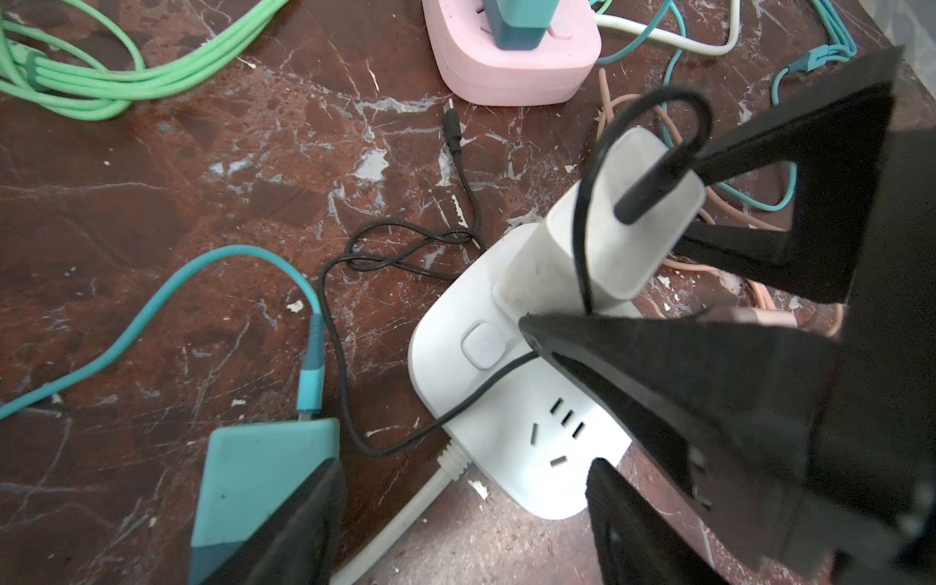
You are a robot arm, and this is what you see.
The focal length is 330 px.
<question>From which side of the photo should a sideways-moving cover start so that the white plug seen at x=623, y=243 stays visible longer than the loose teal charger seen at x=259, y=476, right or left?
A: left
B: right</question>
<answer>A</answer>
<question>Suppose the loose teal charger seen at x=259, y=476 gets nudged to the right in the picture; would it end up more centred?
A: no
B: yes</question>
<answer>B</answer>
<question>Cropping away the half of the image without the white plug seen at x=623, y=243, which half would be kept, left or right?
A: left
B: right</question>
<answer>B</answer>
